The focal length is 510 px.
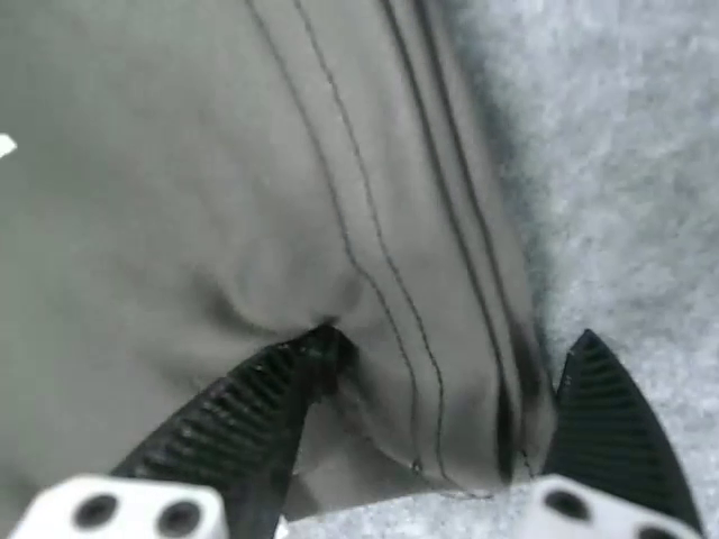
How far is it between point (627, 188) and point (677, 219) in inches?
0.45

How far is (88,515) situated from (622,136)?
0.343ft

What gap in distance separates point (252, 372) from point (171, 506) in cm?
3.6

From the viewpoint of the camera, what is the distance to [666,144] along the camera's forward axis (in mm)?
88

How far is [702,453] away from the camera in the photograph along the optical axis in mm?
114

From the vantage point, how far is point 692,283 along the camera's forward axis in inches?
3.86

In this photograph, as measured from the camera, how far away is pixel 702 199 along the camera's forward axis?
91 mm

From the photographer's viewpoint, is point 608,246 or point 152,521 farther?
point 608,246

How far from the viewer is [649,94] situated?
0.281ft

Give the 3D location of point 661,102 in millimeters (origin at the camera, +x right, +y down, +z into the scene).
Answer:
(52, -27, 86)

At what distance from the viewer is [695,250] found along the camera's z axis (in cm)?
9.5

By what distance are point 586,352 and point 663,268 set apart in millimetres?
21

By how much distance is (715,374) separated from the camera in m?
0.105

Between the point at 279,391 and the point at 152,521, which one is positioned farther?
the point at 279,391

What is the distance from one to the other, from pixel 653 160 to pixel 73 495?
0.108m

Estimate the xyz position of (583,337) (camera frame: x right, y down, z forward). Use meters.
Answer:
(0.047, 0.015, 0.104)

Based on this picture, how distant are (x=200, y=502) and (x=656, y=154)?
9.3 centimetres

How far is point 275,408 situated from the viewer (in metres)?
0.100

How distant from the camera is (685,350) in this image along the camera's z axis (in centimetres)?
10.4

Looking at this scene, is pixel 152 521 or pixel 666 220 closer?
pixel 152 521

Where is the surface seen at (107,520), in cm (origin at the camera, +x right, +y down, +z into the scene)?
(-3.5, 3.7, 7.3)
